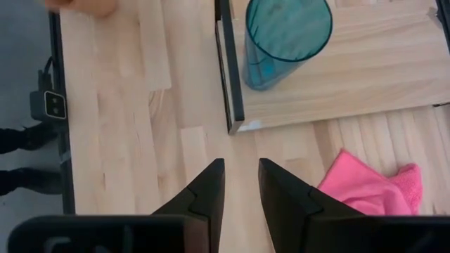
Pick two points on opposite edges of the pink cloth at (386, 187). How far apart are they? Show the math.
True span ~ 17.1 cm
Edges: (326, 176), (422, 195)
Span in pixels = sqrt((422 - 326)**2 + (195 - 176)**2) = 98 px
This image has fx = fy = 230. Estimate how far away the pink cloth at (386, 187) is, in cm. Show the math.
Distance from the camera = focal length * true span / span in pixels = 230 * 17.1 / 98 = 40.1 cm
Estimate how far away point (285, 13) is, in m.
0.270
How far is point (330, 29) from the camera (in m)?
0.232
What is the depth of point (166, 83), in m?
0.425
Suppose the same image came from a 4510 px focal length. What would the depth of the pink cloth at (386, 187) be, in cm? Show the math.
Distance from the camera = focal length * true span / span in pixels = 4510 * 17.1 / 98 = 786.9 cm
